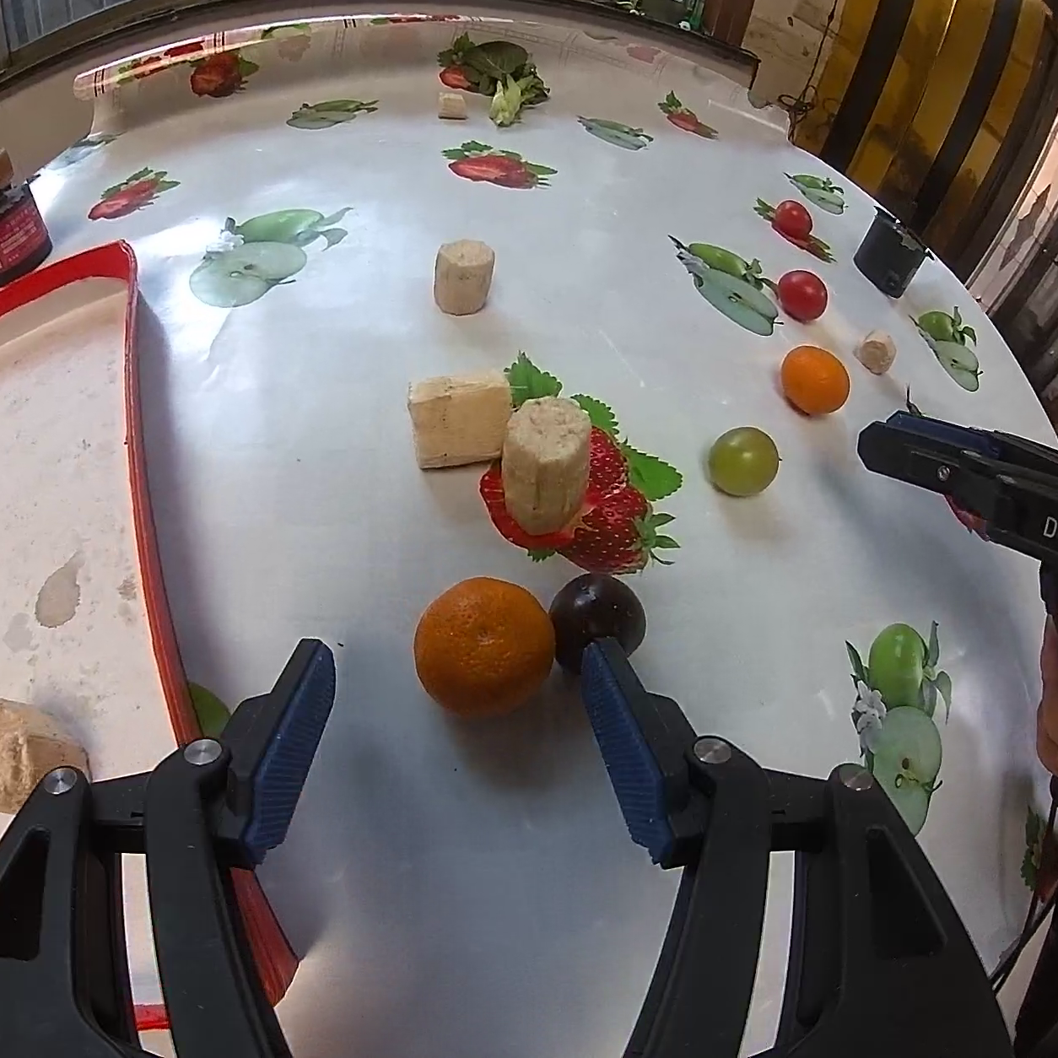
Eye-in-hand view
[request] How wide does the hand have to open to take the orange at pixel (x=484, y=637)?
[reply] 0.034 meters
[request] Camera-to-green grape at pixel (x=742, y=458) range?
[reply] 0.166 meters
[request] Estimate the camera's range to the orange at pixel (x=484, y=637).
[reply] 0.116 meters
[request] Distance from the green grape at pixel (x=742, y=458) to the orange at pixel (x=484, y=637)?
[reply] 0.118 meters
